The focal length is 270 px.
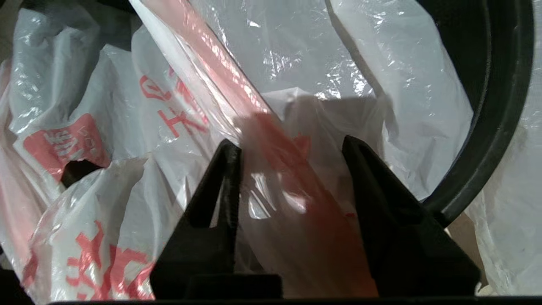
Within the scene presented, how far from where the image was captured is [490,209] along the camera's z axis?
0.827 feet

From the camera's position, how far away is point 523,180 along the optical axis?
0.220 meters

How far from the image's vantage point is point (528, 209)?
0.759 feet

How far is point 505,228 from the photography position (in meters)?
0.252

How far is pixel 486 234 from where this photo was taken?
270 mm
